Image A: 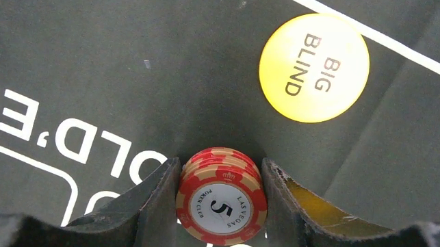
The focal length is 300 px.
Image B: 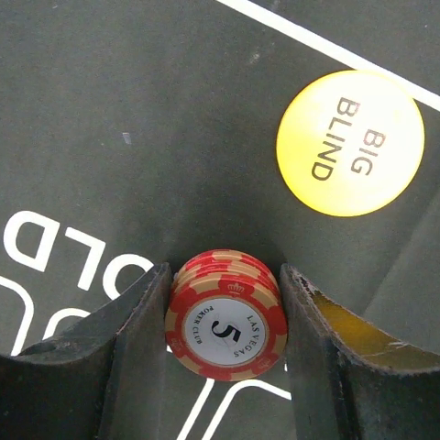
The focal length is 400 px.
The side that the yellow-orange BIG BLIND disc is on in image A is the right.
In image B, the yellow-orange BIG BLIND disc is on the right.
